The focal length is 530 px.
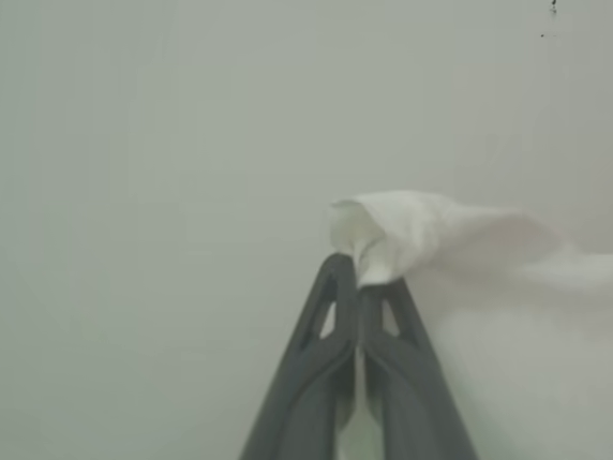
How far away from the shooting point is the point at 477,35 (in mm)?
348

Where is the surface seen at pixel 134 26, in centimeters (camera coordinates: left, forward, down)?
(10.8, 34.7, -12.9)

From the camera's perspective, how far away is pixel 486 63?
35.2cm

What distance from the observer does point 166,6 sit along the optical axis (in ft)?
1.14

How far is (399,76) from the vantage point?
353 millimetres

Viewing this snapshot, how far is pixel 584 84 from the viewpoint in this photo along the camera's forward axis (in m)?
0.35

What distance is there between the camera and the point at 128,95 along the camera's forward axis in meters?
0.35

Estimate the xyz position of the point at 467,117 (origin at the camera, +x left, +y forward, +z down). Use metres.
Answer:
(-0.114, 0.360, -0.080)

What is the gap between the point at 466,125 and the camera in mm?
361

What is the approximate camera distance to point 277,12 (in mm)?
347

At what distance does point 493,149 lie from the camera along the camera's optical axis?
1.202 ft

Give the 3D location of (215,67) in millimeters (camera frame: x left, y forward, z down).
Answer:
(58, 351, -106)
